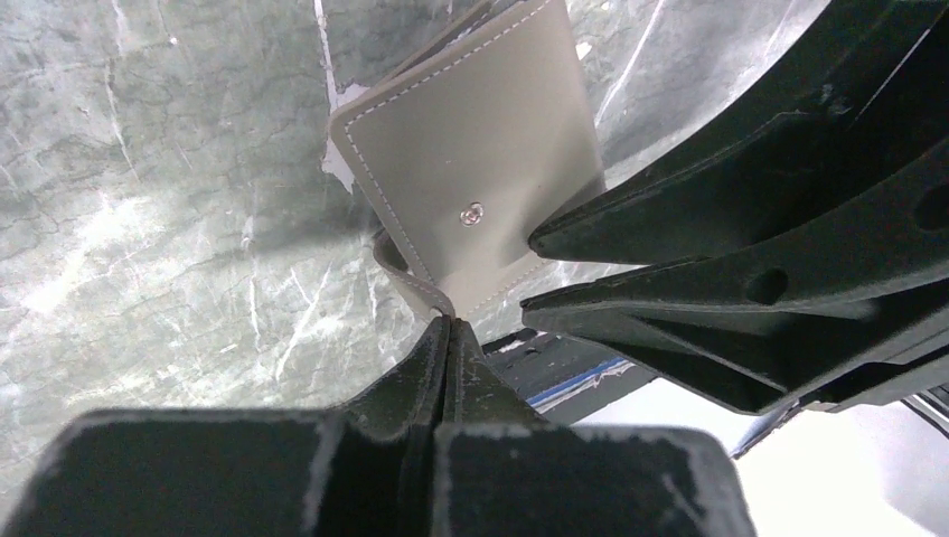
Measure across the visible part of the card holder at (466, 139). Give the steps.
True size ≈ 7.5 cm
Edge pixels: (385, 228), (583, 80)
Apparent size = √((583 − 385)² + (228 − 80)²) = 247 px
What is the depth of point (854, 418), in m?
0.876
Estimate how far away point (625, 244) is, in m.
0.168
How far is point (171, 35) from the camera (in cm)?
10.6
